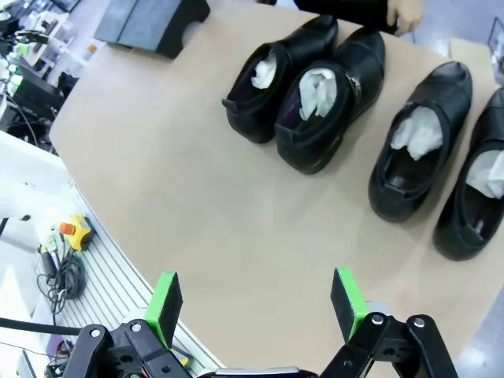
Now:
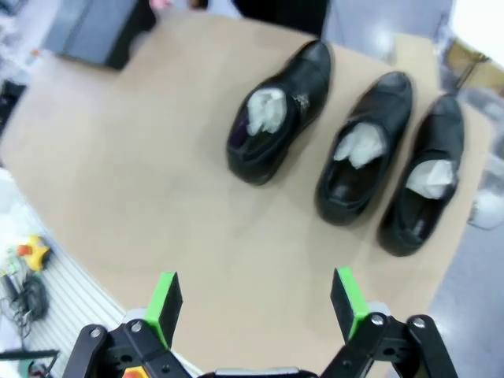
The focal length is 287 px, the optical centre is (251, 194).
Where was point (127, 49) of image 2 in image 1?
[180, 38]
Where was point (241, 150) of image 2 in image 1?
[291, 130]
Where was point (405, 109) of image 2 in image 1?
[464, 99]
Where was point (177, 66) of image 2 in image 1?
[230, 54]
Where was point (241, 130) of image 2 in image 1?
[293, 113]
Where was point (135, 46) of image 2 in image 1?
[189, 36]
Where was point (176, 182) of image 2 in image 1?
[223, 168]
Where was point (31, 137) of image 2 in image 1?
[81, 122]
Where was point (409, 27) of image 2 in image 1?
[465, 31]
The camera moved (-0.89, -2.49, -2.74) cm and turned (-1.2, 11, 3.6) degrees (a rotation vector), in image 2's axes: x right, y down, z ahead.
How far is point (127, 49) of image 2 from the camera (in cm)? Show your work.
In image 1: (180, 38)
Lens distortion: too large to triangulate
Depth ≈ 55.3 cm
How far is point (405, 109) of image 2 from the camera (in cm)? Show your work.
In image 1: (464, 99)
Lens distortion: too large to triangulate
Depth ≈ 36.1 cm
